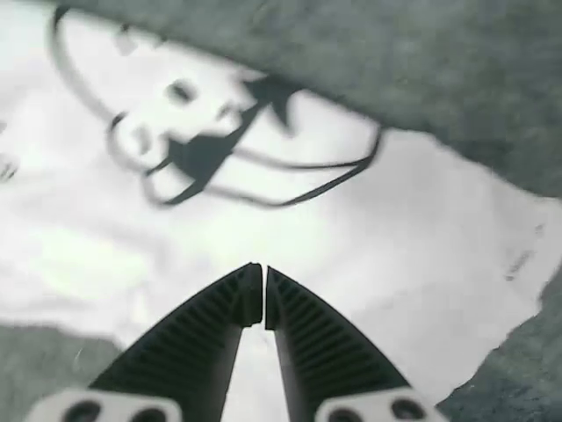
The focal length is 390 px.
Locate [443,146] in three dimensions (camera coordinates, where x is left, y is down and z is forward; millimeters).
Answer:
(-71, -30, 182)

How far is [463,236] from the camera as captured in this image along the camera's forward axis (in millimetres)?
194

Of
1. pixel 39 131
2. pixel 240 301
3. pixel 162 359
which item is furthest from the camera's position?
pixel 39 131

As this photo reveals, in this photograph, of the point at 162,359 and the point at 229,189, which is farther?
the point at 229,189

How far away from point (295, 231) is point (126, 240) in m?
0.079

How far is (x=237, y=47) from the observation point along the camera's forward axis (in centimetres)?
16.7

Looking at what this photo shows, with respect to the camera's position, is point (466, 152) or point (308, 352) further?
point (466, 152)

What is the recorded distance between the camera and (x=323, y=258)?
195 mm

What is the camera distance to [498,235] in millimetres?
194

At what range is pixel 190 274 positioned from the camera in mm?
194

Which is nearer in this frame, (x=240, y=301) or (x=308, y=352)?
(x=308, y=352)

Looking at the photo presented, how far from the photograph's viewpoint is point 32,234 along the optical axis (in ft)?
0.608

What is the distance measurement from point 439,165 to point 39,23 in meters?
0.181

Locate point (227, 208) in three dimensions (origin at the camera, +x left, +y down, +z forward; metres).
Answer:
(0.029, -0.001, 0.186)

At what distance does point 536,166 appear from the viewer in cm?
18.6

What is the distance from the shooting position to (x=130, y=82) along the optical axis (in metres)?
0.167

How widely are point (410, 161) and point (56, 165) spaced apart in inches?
6.15

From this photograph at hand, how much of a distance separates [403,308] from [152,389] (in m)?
0.152

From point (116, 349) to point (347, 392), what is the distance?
16.3cm

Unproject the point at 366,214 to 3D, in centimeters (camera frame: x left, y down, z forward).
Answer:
(-3.7, 0.2, 19.0)

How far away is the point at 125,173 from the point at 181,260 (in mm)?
48

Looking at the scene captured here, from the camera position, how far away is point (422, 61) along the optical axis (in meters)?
0.172

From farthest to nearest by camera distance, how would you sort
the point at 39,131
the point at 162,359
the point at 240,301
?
the point at 39,131 → the point at 240,301 → the point at 162,359
